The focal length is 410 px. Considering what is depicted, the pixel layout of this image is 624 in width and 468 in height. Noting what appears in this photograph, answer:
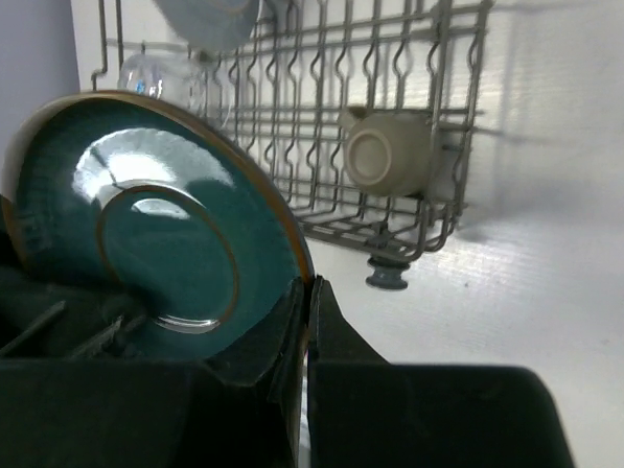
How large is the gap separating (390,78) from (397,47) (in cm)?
2.5

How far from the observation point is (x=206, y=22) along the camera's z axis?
1.174ft

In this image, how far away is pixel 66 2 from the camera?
73.1cm

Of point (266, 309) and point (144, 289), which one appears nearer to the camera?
point (266, 309)

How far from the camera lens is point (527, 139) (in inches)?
11.19

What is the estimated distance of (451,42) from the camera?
306 millimetres

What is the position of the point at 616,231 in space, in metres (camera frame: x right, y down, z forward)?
(0.198, -0.002, 0.259)

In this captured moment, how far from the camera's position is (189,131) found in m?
0.154

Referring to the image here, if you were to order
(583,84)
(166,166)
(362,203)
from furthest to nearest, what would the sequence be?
(362,203) → (583,84) → (166,166)

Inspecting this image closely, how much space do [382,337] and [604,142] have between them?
24.3cm

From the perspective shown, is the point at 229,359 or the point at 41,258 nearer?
the point at 229,359

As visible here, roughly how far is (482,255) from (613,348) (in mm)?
105

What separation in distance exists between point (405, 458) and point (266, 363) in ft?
0.159

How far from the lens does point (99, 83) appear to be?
2.213 ft

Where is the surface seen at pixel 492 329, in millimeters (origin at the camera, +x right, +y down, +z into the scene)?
(145, 76, 322)

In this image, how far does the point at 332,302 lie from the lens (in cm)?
11.6

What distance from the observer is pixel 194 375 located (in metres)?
0.037

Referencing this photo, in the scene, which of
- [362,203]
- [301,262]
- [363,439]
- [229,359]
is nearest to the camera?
[363,439]

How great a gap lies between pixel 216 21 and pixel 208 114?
0.148 m

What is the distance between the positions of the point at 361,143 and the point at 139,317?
0.190 metres

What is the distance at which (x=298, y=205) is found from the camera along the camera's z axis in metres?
0.435

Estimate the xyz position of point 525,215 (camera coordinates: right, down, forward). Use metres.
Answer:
(0.155, -0.013, 0.293)

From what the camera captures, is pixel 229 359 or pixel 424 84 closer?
pixel 229 359
